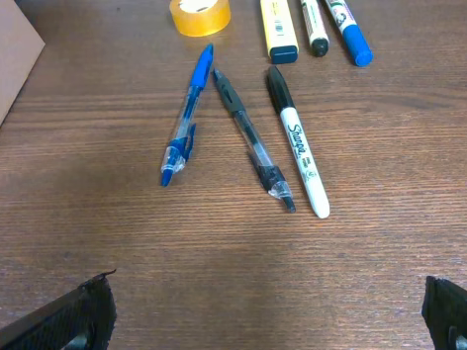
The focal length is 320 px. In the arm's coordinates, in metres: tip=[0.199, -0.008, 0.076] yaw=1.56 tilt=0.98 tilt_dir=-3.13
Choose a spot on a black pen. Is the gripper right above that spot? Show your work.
Black pen: at (271, 177)
Going straight down, the gripper lands at: (278, 329)
Gap right in the picture ≈ -0.004 m
Gap up in the picture ≈ 0.091 m
Picture right, in the arm's axes = (cos(yaw), sin(yaw)) = (cos(1.56), sin(1.56)) = (0.011, 1.000)
Picture up, in the arm's axes = (-sin(yaw), cos(yaw)) = (-1.000, 0.011)
Move = gap right × picture right + gap up × picture up = -0.004 × (0.011, 1.000) + 0.091 × (-1.000, 0.011) = (-0.091, -0.003) m
Target = tip + move = (0.199, -0.008) + (-0.091, -0.003) = (0.108, -0.011) m
Distance to move = √((-0.091)² + (-0.003)²) = 0.091 m
Lined up (within 0.02 m)? 0.091 ≥ 0.02, so no
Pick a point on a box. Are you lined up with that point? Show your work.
Box: at (1, 43)
Going straight down, the gripper lands at: (278, 329)
Gap right in the picture ≈ -0.221 m
Gap up in the picture ≈ 0.204 m
Picture right, in the arm's axes = (cos(yaw), sin(yaw)) = (cos(1.56), sin(1.56)) = (0.011, 1.000)
Picture up, in the arm's axes = (-sin(yaw), cos(yaw)) = (-1.000, 0.011)
Move = gap right × picture right + gap up × picture up = -0.221 × (0.011, 1.000) + 0.204 × (-1.000, 0.011) = (-0.206, -0.219) m
Target = tip + move = (0.199, -0.008) + (-0.206, -0.219) = (-0.007, -0.227) m
Distance to move = √((-0.206)² + (-0.219)²) = 0.301 m
Lined up (within 0.02 m)? 0.301 ≥ 0.02, so no
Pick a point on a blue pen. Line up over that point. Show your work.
Blue pen: at (181, 144)
Going straight down, the gripper lands at: (278, 329)
Gap right in the picture ≈ -0.067 m
Gap up in the picture ≈ 0.118 m
Picture right, in the arm's axes = (cos(yaw), sin(yaw)) = (cos(1.56), sin(1.56)) = (0.011, 1.000)
Picture up, in the arm's axes = (-sin(yaw), cos(yaw)) = (-1.000, 0.011)
Move = gap right × picture right + gap up × picture up = -0.067 × (0.011, 1.000) + 0.118 × (-1.000, 0.011) = (-0.119, -0.066) m
Target = tip + move = (0.199, -0.008) + (-0.119, -0.066) = (0.080, -0.074) m
Distance to move = √((-0.119)² + (-0.066)²) = 0.136 m
Lined up before the move (within 0.02 m)? 0.136 ≥ 0.02, so no
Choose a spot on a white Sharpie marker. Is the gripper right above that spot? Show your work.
White Sharpie marker: at (278, 89)
Going straight down, the gripper lands at: (278, 329)
Gap right in the picture ≈ 0.000 m
Gap up in the picture ≈ 0.167 m
Picture right, in the arm's axes = (cos(yaw), sin(yaw)) = (cos(1.56), sin(1.56)) = (0.011, 1.000)
Picture up, in the arm's axes = (-sin(yaw), cos(yaw)) = (-1.000, 0.011)
Move = gap right × picture right + gap up × picture up = 0.000 × (0.011, 1.000) + 0.167 × (-1.000, 0.011) = (-0.167, 0.002) m
Target = tip + move = (0.199, -0.008) + (-0.167, 0.002) = (0.032, -0.006) m
Distance to move = √((-0.167)² + 0.002²) = 0.167 m
Lined up (within 0.02 m)? 0.167 ≥ 0.02, so no
